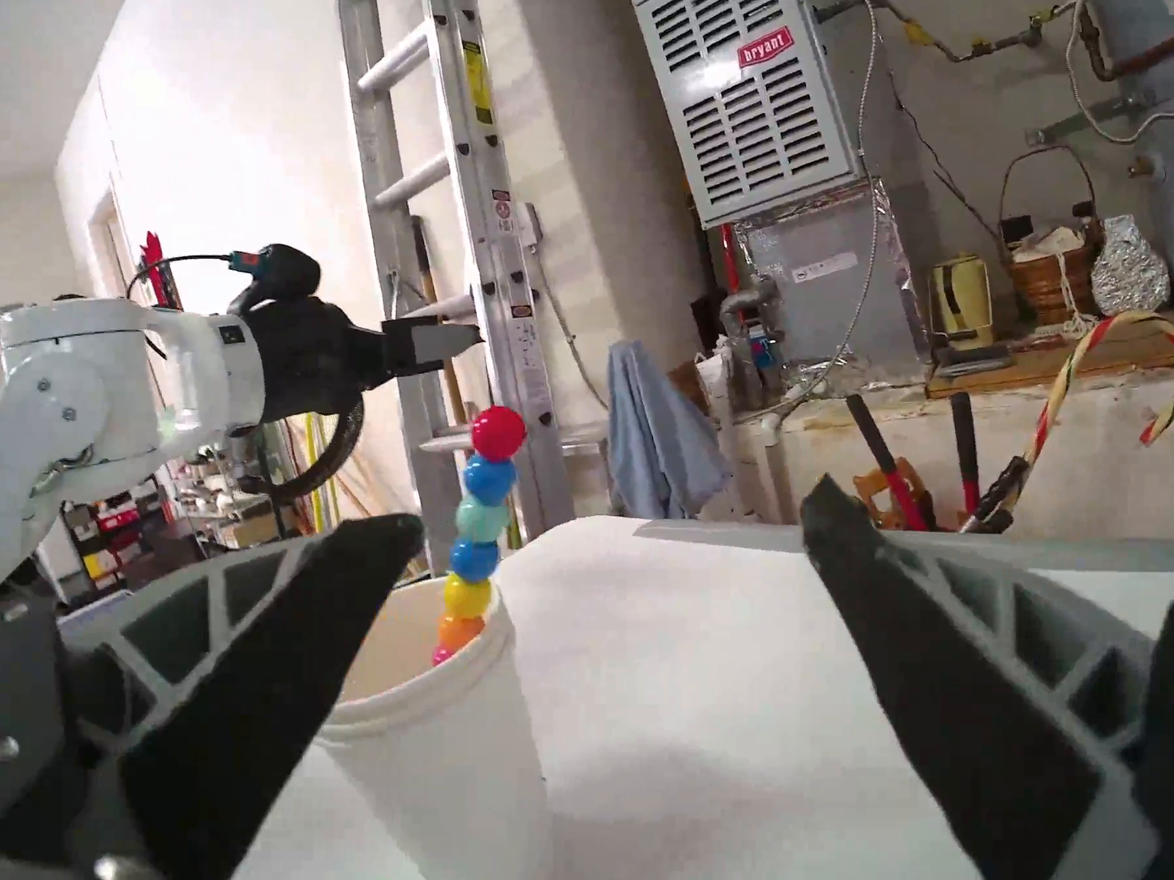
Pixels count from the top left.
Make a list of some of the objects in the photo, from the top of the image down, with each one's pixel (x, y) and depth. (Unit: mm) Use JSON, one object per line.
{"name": "silver foil object", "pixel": [1127, 274], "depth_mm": 1199}
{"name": "brown wicker basket", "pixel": [1037, 281], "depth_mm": 1283}
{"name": "yellow container", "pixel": [961, 299], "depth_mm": 1318}
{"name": "blue cloth", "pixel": [666, 460], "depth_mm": 1236}
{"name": "colorful bead string", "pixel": [483, 516], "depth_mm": 206}

